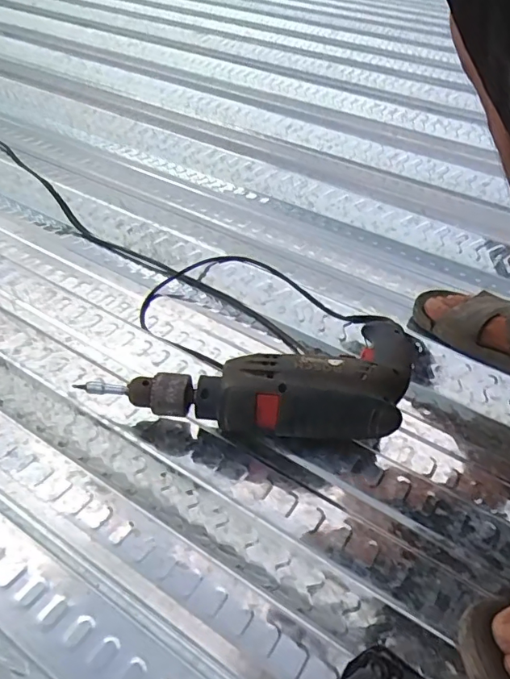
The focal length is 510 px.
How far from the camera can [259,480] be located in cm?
46.8

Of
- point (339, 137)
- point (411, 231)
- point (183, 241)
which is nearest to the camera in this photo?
point (183, 241)

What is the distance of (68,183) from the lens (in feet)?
2.944

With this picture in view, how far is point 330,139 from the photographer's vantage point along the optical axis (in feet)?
4.130

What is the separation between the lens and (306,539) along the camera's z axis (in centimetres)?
42.8

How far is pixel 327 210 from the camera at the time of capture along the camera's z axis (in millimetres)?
981

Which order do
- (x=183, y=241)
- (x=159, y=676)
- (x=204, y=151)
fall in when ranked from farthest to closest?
(x=204, y=151)
(x=183, y=241)
(x=159, y=676)

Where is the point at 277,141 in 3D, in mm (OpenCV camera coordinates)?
(53, -475, 1229)

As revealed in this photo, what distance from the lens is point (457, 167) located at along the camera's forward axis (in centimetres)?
115.6

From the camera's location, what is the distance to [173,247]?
31.49 inches

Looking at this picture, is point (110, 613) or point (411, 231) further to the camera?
point (411, 231)

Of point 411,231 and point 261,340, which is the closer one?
point 261,340

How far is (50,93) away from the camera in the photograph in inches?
50.43

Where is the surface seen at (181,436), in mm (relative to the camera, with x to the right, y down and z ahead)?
(-72, 95, 499)

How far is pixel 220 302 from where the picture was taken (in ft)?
2.460

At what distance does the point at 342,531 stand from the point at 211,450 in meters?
0.140

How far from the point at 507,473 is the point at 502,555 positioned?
0.471 feet

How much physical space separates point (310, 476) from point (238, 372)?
0.118 meters

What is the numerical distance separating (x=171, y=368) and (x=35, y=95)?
106.9cm

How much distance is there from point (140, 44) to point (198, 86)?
55.7 centimetres

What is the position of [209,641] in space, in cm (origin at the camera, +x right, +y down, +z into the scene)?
(-3.6, 23.7, 40.2)

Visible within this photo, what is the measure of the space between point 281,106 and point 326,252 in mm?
806

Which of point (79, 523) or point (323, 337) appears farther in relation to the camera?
point (323, 337)
